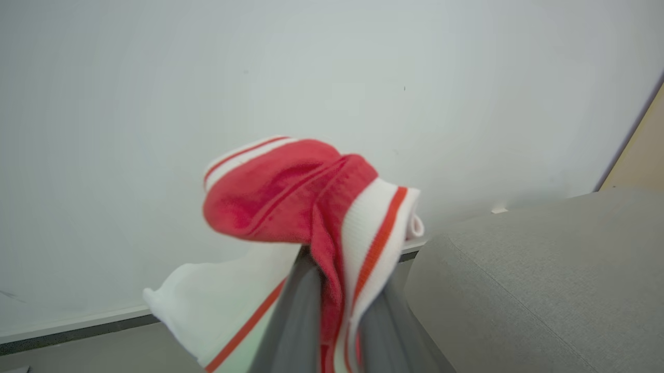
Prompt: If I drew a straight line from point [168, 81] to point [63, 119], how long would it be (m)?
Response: 0.181 m

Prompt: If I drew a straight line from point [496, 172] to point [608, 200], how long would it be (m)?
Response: 0.318 m

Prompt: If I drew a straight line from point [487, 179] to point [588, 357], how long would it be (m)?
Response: 0.677 m

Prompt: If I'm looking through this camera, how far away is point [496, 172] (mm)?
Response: 919 mm

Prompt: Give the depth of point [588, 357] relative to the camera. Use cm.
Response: 34.5 cm

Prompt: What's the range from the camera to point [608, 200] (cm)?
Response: 71.2 cm

